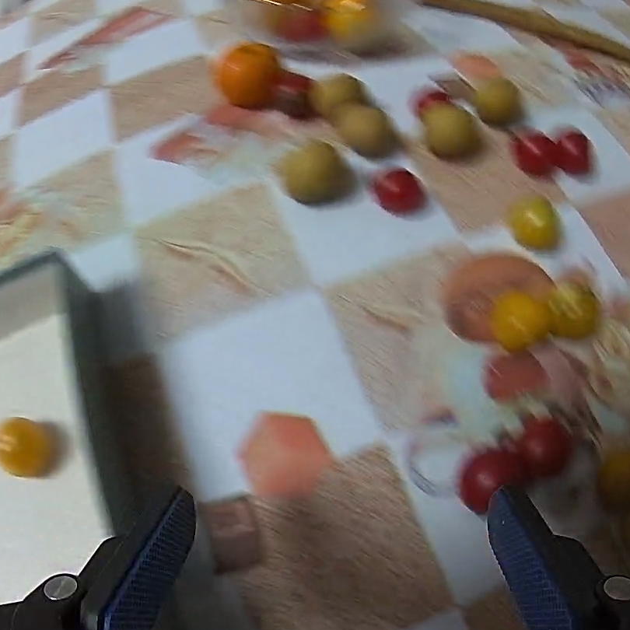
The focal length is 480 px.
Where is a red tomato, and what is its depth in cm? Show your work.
Pixel: (493, 469)
Opposite edges: (460, 498), (518, 452)
Size in pixels = sqrt((518 - 460)^2 + (498 - 452)^2) = 74 px
Actual size: about 2.3 cm
Distance = focal length * actual size / size in pixels = 480 * 2.3 / 74 = 14.9 cm
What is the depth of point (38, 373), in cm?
16.7
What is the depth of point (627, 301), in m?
0.185
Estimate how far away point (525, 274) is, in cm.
18.8
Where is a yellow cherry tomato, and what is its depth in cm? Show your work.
Pixel: (519, 318)
Opposite edges: (505, 292), (532, 345)
Size in pixels = sqrt((532 - 505)^2 + (345 - 292)^2) = 59 px
Actual size: about 2.2 cm
Distance = focal length * actual size / size in pixels = 480 * 2.2 / 59 = 17.9 cm
